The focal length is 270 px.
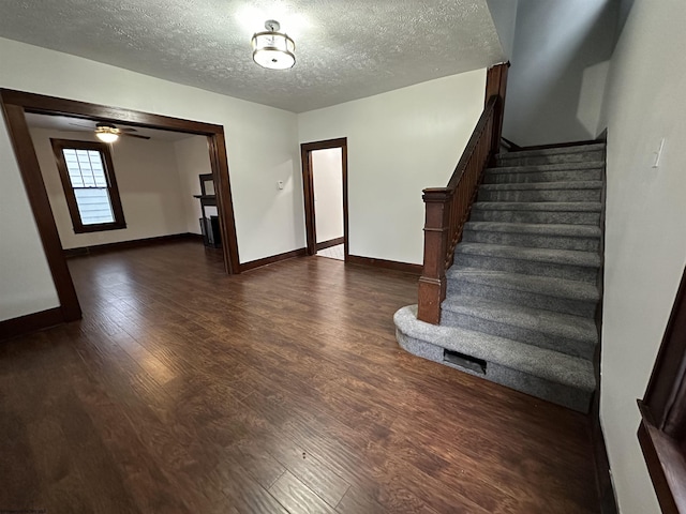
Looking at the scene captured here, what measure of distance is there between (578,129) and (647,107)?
3.47 m

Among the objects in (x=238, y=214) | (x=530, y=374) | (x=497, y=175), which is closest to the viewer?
(x=530, y=374)

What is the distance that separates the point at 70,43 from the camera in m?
2.29

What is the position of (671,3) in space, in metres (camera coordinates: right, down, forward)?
(1.52, -1.17, 1.26)

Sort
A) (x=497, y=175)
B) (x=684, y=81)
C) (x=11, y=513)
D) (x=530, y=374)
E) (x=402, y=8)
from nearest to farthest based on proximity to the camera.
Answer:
(x=684, y=81), (x=11, y=513), (x=530, y=374), (x=402, y=8), (x=497, y=175)

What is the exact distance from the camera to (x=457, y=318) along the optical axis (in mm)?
2021

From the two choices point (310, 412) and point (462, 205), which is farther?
point (462, 205)

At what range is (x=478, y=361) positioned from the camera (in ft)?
6.05

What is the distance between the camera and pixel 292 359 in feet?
6.73

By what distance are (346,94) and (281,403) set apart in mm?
3790

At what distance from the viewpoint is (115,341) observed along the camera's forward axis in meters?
2.34

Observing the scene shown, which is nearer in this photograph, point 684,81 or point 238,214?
point 684,81

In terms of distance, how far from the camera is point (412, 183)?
373cm

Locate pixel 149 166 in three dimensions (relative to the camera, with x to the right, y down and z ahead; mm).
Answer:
(-4616, -2161, 6512)

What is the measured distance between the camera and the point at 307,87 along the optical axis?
3.41 metres

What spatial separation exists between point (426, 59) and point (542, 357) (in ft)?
9.27

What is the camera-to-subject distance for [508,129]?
4.42 meters

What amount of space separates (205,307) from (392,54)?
3.20m

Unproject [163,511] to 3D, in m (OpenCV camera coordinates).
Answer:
(-0.72, 1.03, 1.10)

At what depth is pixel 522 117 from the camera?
4328 mm

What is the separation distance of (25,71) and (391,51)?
3151mm

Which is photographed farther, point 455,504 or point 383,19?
point 383,19

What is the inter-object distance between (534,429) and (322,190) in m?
4.96
